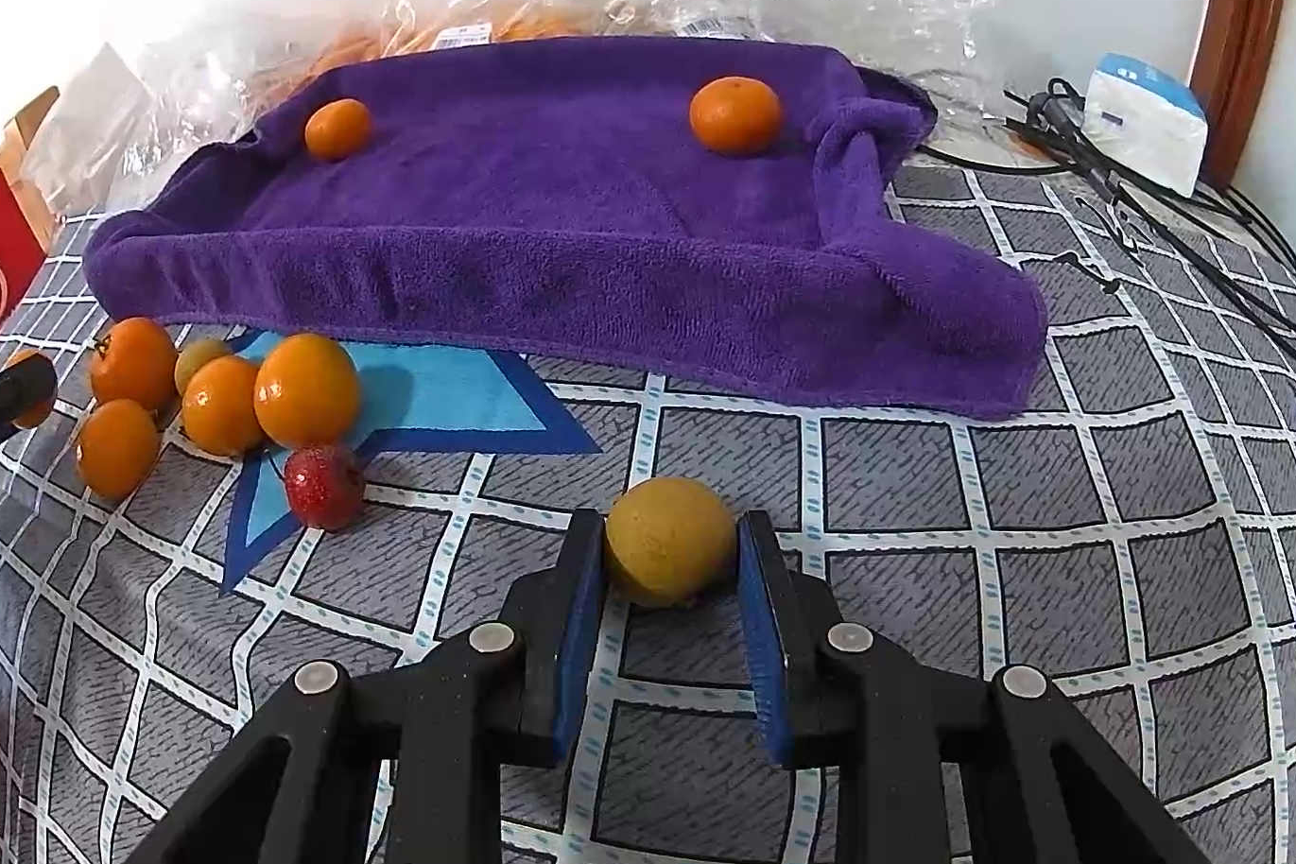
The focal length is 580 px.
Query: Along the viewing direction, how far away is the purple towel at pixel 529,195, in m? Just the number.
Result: 0.227
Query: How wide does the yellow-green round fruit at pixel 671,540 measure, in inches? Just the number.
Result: 1.1
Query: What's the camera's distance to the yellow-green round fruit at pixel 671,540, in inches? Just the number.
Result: 4.3
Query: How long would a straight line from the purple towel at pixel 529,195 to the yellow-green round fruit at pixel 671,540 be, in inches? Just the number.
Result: 6.7
